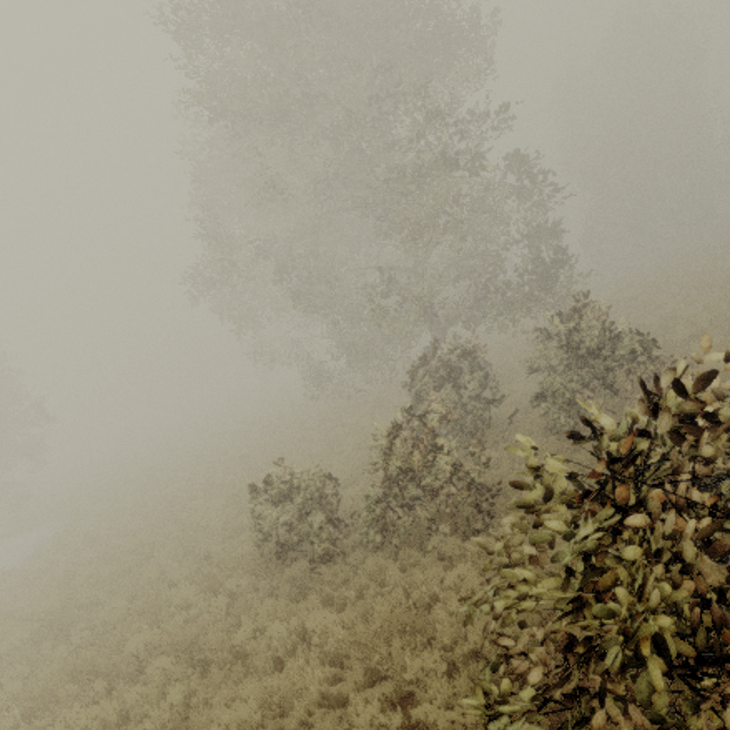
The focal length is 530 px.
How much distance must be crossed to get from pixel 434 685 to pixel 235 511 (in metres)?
11.4

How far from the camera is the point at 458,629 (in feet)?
23.0

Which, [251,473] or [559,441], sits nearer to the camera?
[559,441]

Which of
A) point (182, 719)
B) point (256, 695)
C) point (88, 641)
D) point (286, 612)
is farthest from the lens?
point (88, 641)

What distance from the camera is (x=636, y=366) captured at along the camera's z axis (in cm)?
1197

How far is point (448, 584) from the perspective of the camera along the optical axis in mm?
7947

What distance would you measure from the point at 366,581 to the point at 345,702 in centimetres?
251

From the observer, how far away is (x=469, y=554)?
872 cm

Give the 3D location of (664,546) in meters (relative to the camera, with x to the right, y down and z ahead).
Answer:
(1.49, 0.91, 2.50)

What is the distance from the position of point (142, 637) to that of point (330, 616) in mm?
4205

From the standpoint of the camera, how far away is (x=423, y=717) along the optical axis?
572 cm

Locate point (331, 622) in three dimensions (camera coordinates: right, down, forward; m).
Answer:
(-0.51, 4.07, 8.02)

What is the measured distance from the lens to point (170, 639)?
30.5 feet

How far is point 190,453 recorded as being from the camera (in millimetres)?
33912

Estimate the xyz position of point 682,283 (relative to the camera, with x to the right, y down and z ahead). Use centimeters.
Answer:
(1549, -383, 2565)

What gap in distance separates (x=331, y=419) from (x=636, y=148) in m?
32.4

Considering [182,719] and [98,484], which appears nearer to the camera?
[182,719]

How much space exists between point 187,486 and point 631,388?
17.7 m

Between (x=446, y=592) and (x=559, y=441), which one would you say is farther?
(x=559, y=441)

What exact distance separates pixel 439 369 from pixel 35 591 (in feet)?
46.0

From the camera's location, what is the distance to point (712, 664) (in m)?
2.76

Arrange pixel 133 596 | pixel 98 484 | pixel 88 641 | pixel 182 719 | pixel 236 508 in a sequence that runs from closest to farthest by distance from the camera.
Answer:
pixel 182 719 → pixel 88 641 → pixel 133 596 → pixel 236 508 → pixel 98 484

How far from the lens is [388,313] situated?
773 inches
